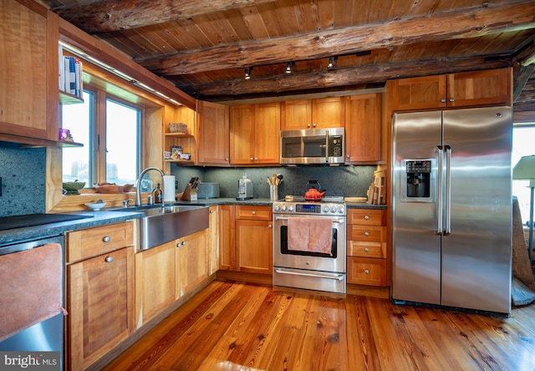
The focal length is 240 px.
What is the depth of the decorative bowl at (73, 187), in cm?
192.7
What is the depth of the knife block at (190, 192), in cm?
301.9
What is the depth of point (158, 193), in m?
2.66
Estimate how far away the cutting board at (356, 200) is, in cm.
303.3
